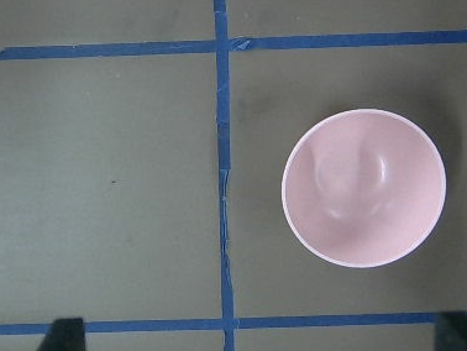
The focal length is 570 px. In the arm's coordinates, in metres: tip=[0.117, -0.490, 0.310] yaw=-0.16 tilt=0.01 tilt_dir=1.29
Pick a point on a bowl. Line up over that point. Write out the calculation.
Bowl: at (362, 187)
Going straight down, the gripper lands at: (231, 156)
Offset right in the image ≈ 0.107 m
Offset up in the image ≈ -0.027 m
Image right, in the arm's axes = (cos(yaw), sin(yaw)) = (cos(-0.16), sin(-0.16)) = (0.987, -0.159)
Image up, in the arm's axes = (-sin(yaw), cos(yaw)) = (0.159, 0.987)
Move = offset right * image right + offset up * image up = 0.107 * (0.987, -0.159) + (-0.027) * (0.159, 0.987) = (0.101, -0.044) m
Target = tip + move = (0.117, -0.490) + (0.101, -0.044) = (0.218, -0.534) m
Length of the move = sqrt(0.101^2 + (-0.044)^2) = 0.110 m
Lined up already (within 0.02 m)? 0.110 >= 0.02, so no
